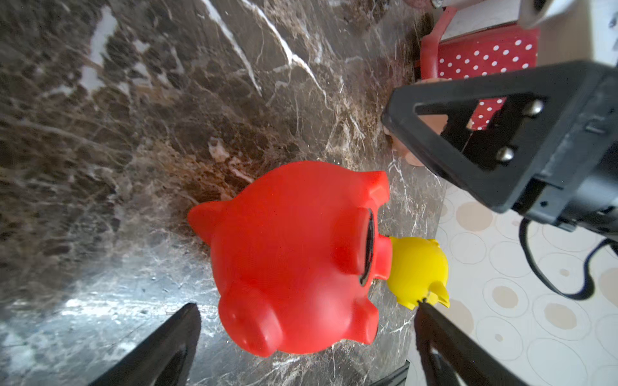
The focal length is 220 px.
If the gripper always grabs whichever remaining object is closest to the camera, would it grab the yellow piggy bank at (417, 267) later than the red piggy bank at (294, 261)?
Yes.
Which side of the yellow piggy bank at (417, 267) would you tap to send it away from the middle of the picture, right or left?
Left.
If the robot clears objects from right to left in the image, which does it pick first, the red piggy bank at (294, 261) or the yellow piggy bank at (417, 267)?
The yellow piggy bank.
